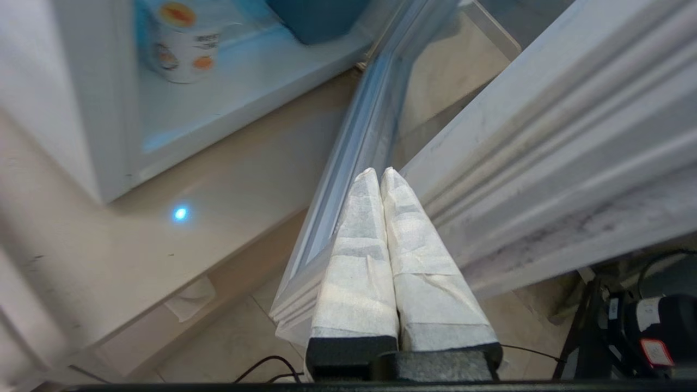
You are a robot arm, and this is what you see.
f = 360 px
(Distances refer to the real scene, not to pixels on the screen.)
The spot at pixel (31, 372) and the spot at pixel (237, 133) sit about 24.5 cm from each other.
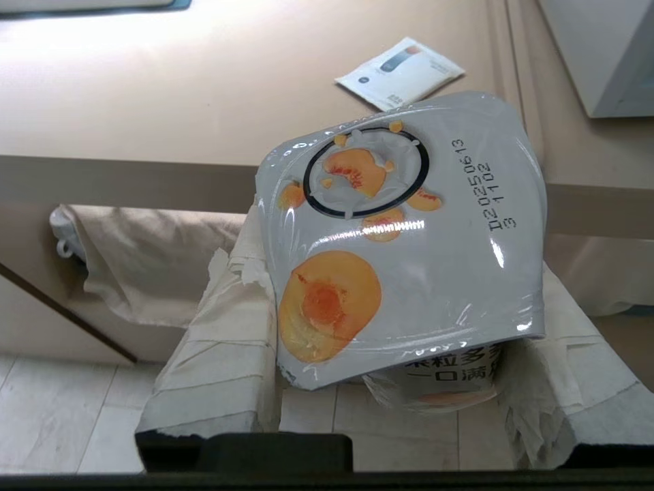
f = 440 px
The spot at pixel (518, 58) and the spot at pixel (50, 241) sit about 89.9 cm from each other.
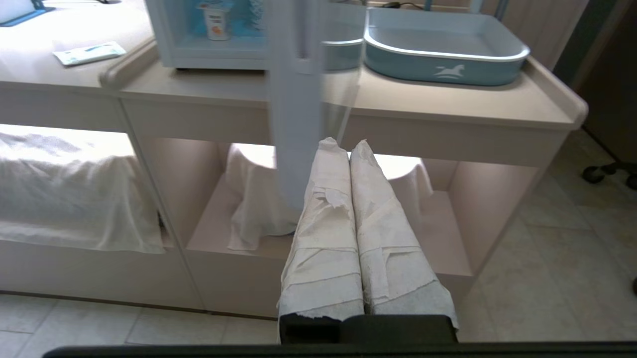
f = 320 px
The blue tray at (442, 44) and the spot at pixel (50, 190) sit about 116.7 cm from each other.
